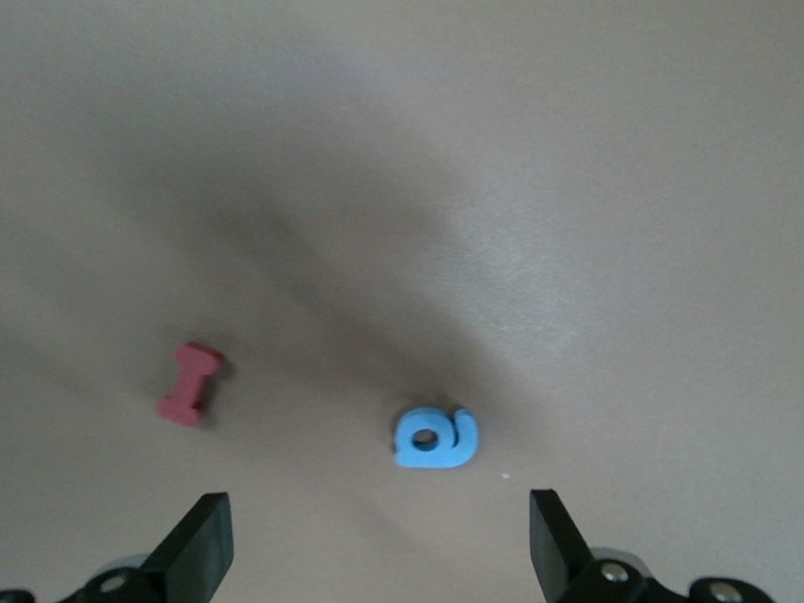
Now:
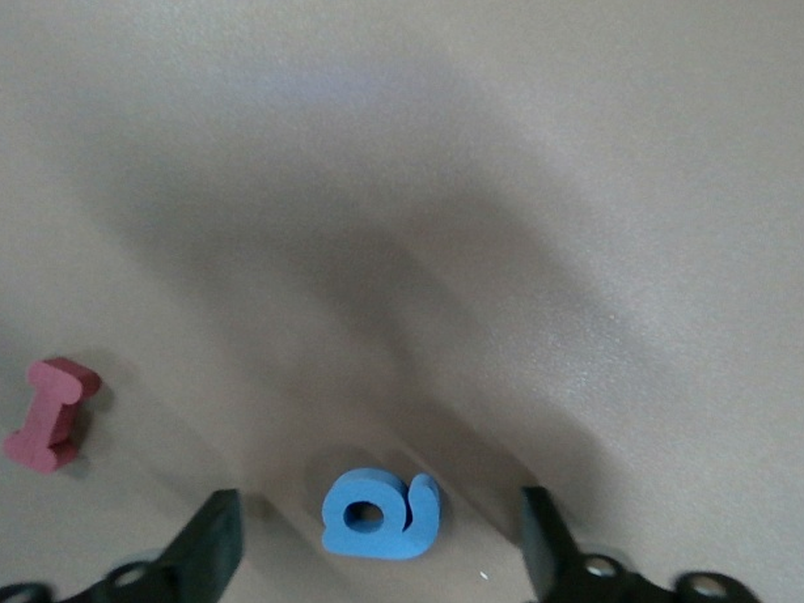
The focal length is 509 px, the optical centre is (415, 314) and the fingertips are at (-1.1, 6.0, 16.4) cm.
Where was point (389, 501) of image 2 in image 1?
[442, 427]
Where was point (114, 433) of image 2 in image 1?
[236, 395]
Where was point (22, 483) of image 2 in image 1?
[172, 433]
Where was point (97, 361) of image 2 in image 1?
[221, 343]
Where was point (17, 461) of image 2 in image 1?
[167, 418]
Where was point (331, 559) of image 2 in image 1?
[404, 470]
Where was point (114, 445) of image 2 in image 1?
[236, 403]
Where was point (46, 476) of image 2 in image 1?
[189, 428]
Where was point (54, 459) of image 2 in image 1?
[196, 416]
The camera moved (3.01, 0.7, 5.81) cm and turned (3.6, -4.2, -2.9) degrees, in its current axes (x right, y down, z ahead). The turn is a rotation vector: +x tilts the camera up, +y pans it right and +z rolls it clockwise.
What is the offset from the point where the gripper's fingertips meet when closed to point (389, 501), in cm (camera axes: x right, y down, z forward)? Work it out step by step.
Same point in image 1: (442, 427)
Lens distortion: small
Without the rotation = (442, 427) rotated by (-3.6, 4.2, 2.9) degrees = (474, 464)
Parallax in x = 474 - 389 = 85 px
Pixels from centre = 474 - 415 = 59 px
Depth = (focal length × move right - pixels from centre × move ahead) / parallax = (509 × 3.01 - 59 × 5.81) / 85 = (1532.09 - 342.79) / 85 = 1189.3 / 85 = 14.0 cm
Right of the camera = (x - centre x) × depth / focal length = (389 - 415) × 14.0 / 509 = -0.7 cm
Down from the camera = (y - centre y) × depth / focal length = (501 - 314) × 14.0 / 509 = 5.1 cm
From the fingertips = (right, down, depth) - fingertips = (-0.7, 5.1, 14.0) - (-1.1, 6.0, 16.4) = (0.4, -0.9, -2.4) cm
If I closed now, would that point be between the fingertips? maybe
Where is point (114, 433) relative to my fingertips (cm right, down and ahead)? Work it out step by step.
Same point in image 1: (236, 395)
Lens distortion: small
Without the rotation = (236, 395) rotated by (-3.6, 4.2, 2.9) degrees = (271, 418)
Parallax in x = 271 - 114 = 157 px
Pixels from centre = 271 - 415 = -144 px
Depth = (focal length × move right - pixels from centre × move ahead) / parallax = (509 × 3.01 - (-144) × 5.81) / 157 = (1532.09 - (-836.64)) / 157 = 2368.73 / 157 = 15.1 cm
Right of the camera = (x - centre x) × depth / focal length = (114 - 415) × 15.1 / 509 = -8.9 cm
Down from the camera = (y - centre y) × depth / focal length = (433 - 314) × 15.1 / 509 = 3.5 cm
From the fingertips = (right, down, depth) - fingertips = (-8.9, 3.5, 15.1) - (-1.1, 6.0, 16.4) = (-7.8, -2.5, -1.3) cm
If I closed now, would that point be between the fingertips? no
